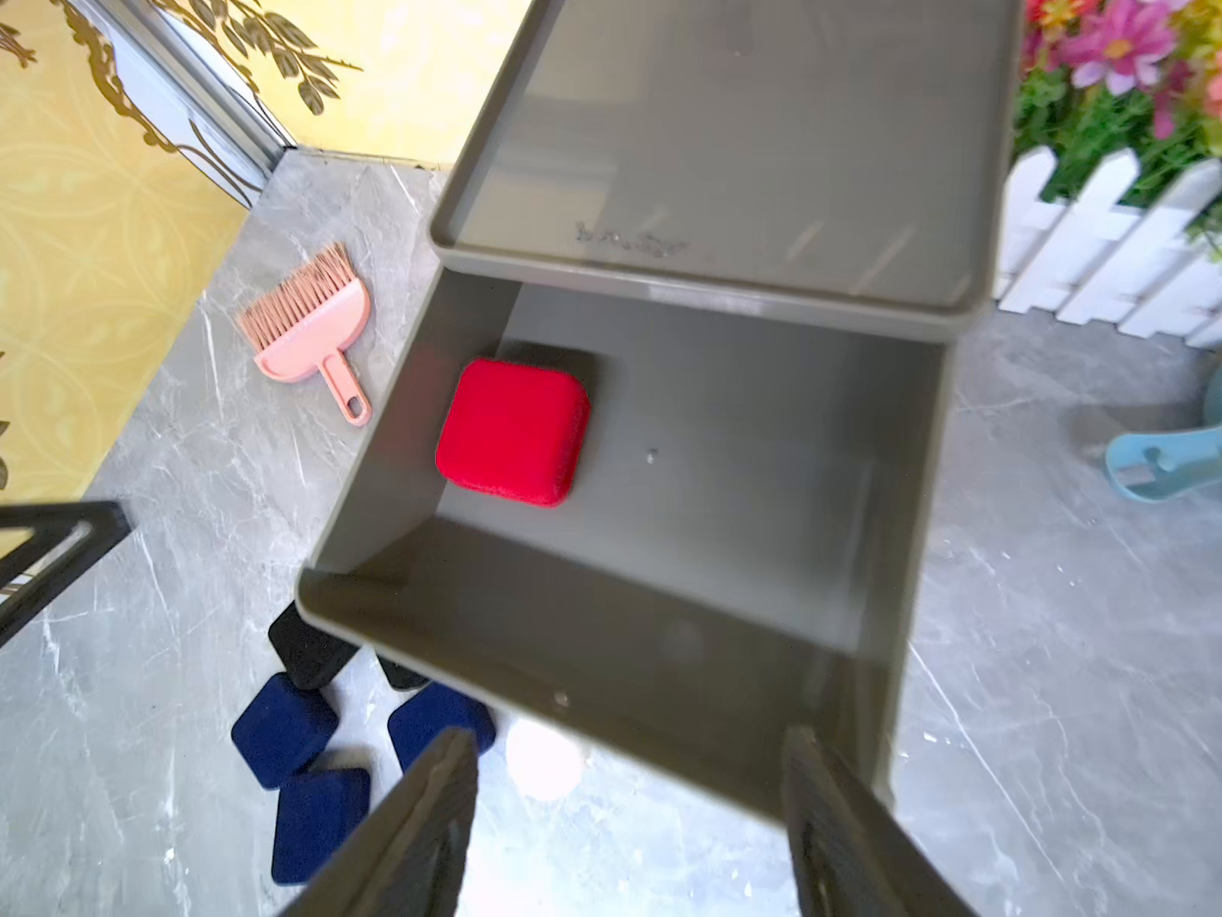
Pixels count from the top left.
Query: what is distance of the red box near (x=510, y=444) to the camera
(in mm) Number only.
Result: 217
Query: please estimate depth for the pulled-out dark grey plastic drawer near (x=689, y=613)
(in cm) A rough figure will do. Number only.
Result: 21
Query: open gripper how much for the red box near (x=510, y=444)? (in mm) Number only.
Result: 60
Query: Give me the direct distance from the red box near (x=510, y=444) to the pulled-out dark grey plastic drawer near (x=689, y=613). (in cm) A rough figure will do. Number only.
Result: 10
